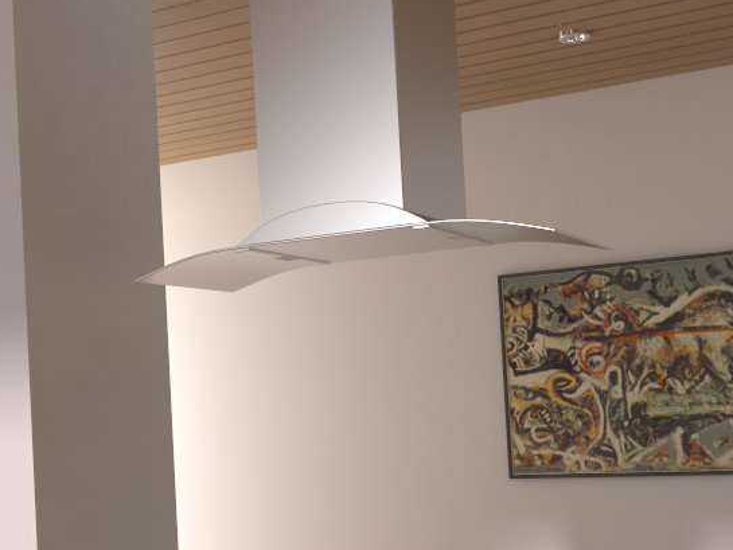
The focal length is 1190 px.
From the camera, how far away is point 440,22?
1975mm

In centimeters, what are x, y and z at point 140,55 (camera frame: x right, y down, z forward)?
(-44, -43, 237)

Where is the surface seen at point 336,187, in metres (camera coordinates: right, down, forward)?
(-0.05, -0.13, 1.83)

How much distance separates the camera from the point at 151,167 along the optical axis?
7.75ft

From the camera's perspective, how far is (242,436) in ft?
17.2

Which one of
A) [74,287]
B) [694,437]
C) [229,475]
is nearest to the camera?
[74,287]

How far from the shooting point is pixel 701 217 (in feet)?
14.5

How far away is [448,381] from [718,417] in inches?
41.9

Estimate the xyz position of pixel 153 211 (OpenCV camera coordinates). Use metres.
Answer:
(-0.42, -0.12, 2.35)

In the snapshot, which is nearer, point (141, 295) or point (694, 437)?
point (141, 295)

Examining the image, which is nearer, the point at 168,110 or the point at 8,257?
the point at 8,257

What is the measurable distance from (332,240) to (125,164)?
0.63 metres

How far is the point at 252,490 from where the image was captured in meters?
5.19

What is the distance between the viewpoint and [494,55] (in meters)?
4.11

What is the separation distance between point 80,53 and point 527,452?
2.90 m

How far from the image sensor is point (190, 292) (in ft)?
17.7

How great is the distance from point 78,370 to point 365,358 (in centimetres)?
294

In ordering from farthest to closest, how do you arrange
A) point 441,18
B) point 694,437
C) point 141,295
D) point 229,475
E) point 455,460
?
1. point 229,475
2. point 455,460
3. point 694,437
4. point 141,295
5. point 441,18

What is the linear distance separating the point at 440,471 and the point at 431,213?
307 centimetres

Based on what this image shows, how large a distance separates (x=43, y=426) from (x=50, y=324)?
0.58 feet

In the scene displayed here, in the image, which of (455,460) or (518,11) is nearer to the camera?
(518,11)

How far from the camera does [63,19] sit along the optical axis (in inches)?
85.6

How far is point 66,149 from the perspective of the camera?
214 centimetres
